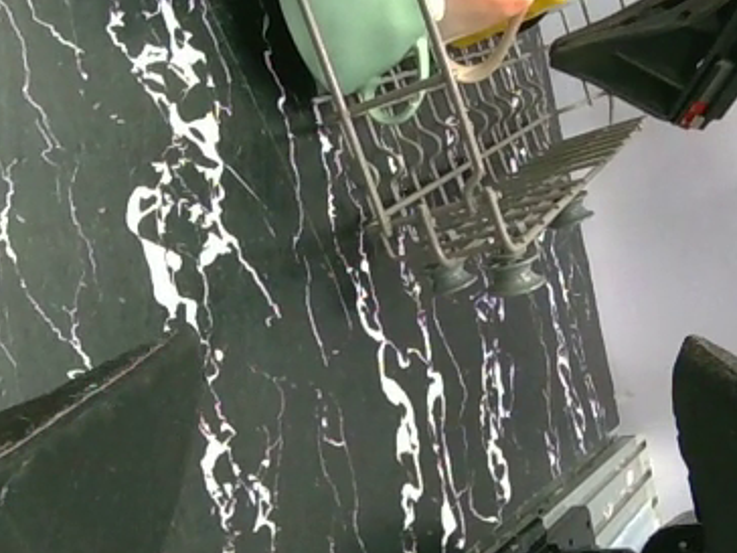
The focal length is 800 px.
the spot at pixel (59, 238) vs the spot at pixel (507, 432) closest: The spot at pixel (59, 238)
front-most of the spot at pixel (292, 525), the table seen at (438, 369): The spot at pixel (292, 525)
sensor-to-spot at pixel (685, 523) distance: 48.0 centimeters
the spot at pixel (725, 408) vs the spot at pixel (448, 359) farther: The spot at pixel (448, 359)
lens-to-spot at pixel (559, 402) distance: 63.4 centimeters
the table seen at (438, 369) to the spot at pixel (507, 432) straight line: 9.6 centimeters
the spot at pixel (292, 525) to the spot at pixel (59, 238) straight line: 15.9 centimeters
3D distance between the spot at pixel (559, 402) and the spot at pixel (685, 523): 16.7 centimeters
